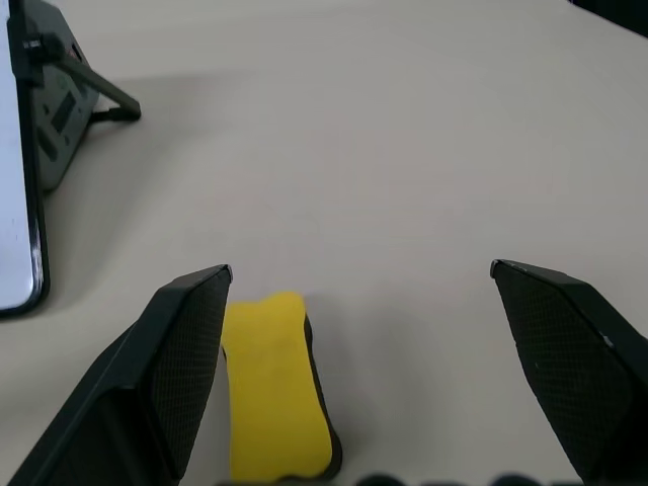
1. Measure the eraser @ <273, 390> to the surface at <278, 415>, straight line. Report lengths in centimeters.
0.9 cm
2. Quick one: depth of the surface at <377, 448> in centimeters?
14.0 cm
3. How much distance separates the camera from the eraser @ <273, 390> in centimeters?
13.8 cm
4. The surface at <161, 307> from the surface at <113, 351>, distance in centimeters?
1.1 cm
5. distance the surface at <41, 91> and the surface at <377, 448>
Report lengths in centimeters.
23.8 cm
6. What's the camera's distance to the surface at <278, 415> in centimeters?
13.3 cm
7. How far is the surface at <161, 307> from where the picture was taken in centimeters?
7.1 cm
8. I want the one farther from the camera, the surface at <244, 374> or the surface at <113, 351>.
the surface at <244, 374>
